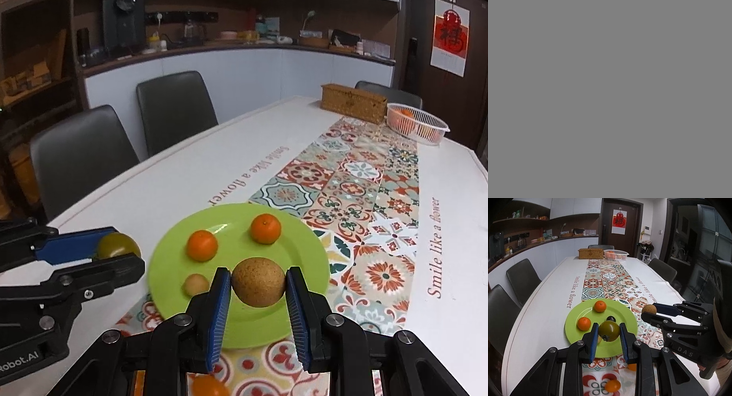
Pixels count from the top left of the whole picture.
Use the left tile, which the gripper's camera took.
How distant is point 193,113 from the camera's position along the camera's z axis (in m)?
1.095

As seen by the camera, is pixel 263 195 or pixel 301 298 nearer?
pixel 301 298

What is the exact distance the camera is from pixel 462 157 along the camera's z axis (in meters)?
0.600

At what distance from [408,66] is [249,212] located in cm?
217.8

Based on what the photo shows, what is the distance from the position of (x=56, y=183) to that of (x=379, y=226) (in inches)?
36.18

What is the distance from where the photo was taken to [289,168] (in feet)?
1.641

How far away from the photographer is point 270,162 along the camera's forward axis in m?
0.527

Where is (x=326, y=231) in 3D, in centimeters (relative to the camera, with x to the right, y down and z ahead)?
(12.3, 5.0, 34.6)

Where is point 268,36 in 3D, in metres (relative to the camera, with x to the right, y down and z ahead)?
(0.204, -1.519, 1.905)

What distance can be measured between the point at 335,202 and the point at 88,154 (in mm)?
794

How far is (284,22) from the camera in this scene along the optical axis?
5.871 ft

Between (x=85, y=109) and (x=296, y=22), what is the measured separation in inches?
74.18

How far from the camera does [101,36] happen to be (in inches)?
37.42

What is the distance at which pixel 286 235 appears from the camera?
324 mm

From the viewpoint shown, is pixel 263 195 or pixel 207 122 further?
pixel 207 122

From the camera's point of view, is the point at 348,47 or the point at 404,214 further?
the point at 348,47

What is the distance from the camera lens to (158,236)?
1.150ft
